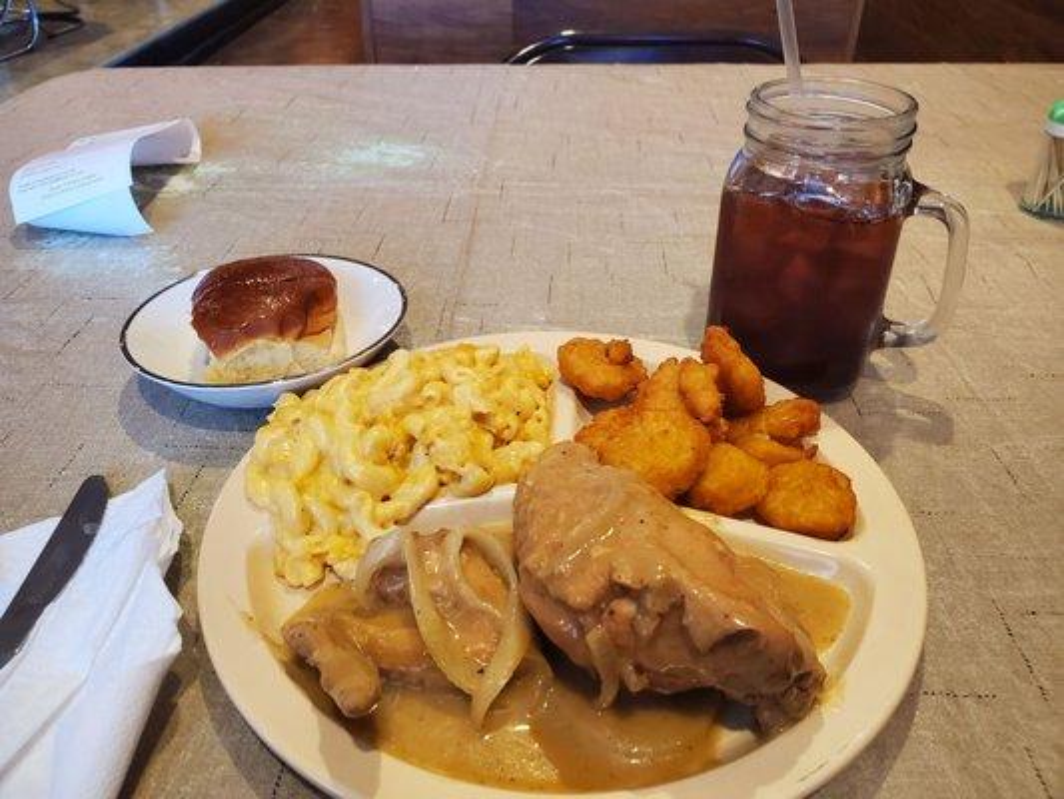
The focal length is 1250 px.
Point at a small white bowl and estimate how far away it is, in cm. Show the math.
Pixel: (188, 356)
Opposite edges: (126, 358), (406, 308)
Size in the image = √((406 − 126)² + (358 − 308)²) = 284 px
Real size ≈ 12.5 cm
Depth = focal length × real size ÷ size in the image = 1250 × 12.5 ÷ 284 = 55.0 cm
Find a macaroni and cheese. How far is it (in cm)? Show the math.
Pixel: (394, 448)
Opposite edges: (262, 508), (549, 368)
Size in the image = √((549 − 262)² + (508 − 368)²) = 319 px
Real size ≈ 11.8 cm
Depth = focal length × real size ÷ size in the image = 1250 × 11.8 ÷ 319 = 46.2 cm
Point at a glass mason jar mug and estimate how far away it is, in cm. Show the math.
Pixel: (825, 230)
Opposite edges: (805, 394), (841, 78)
Size in the image = √((841 − 805)² + (394 − 78)²) = 318 px
Real size ≈ 12.3 cm
Depth = focal length × real size ÷ size in the image = 1250 × 12.3 ÷ 318 = 48.3 cm
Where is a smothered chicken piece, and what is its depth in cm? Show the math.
Pixel: (649, 592)
Opposite edges: (518, 492), (809, 708)
Size in the image = √((809 − 518)² + (708 − 492)²) = 362 px
Real size ≈ 10.7 cm
Depth = focal length × real size ÷ size in the image = 1250 × 10.7 ÷ 362 = 36.9 cm
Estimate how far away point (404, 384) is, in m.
0.47
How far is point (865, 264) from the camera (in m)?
0.48
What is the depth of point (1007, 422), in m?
0.51
